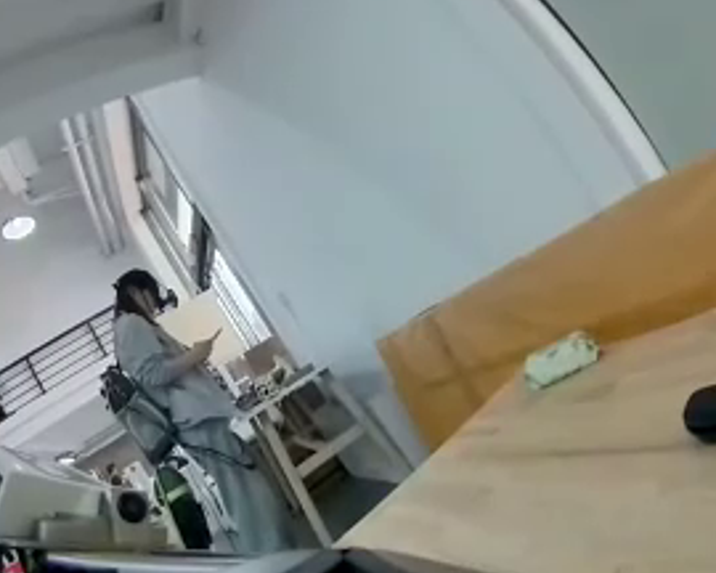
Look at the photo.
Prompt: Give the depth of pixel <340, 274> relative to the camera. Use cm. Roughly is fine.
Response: That's 176 cm.

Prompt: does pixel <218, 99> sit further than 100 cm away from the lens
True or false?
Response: true

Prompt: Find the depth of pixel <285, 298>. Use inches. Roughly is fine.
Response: Estimated at 92 in.

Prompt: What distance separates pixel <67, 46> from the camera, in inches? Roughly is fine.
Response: I'd estimate 62 in.

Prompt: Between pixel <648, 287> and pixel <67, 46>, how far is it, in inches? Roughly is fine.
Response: Close to 97 in.

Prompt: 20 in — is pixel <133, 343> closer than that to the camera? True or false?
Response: false

